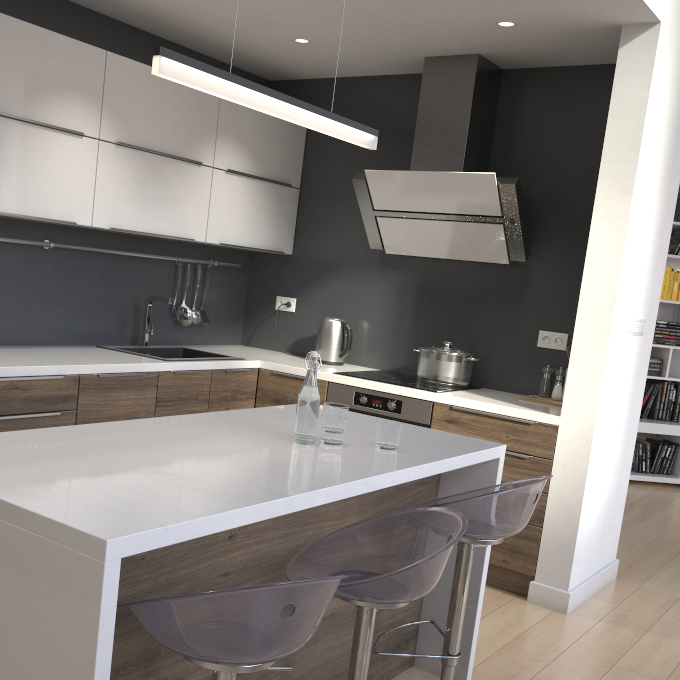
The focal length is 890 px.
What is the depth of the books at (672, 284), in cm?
703.7
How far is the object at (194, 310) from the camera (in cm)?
518.5
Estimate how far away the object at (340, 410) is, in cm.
263.9
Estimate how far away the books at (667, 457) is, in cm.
715.0
